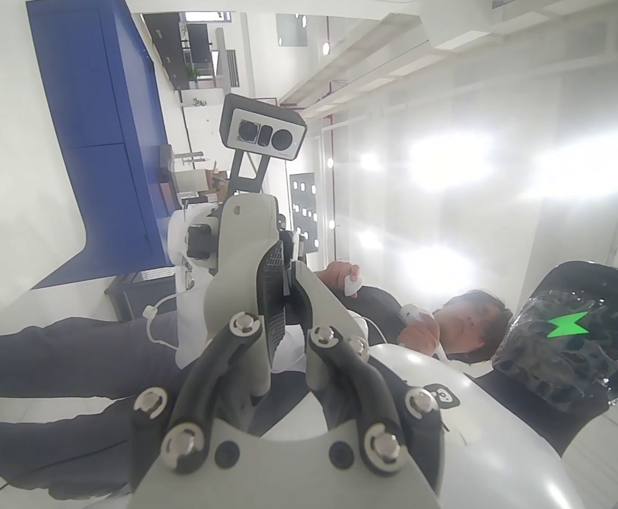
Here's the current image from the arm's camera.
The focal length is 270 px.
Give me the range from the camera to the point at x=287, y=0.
378.1 cm
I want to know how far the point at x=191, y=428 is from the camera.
5.7 cm
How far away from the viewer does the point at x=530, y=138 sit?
435.6 cm
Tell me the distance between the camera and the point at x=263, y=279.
10.9 cm
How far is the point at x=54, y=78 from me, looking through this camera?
49.9 cm
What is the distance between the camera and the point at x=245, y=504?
4.8 cm
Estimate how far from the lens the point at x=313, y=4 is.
392.6 cm
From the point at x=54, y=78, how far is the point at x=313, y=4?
478.0 cm
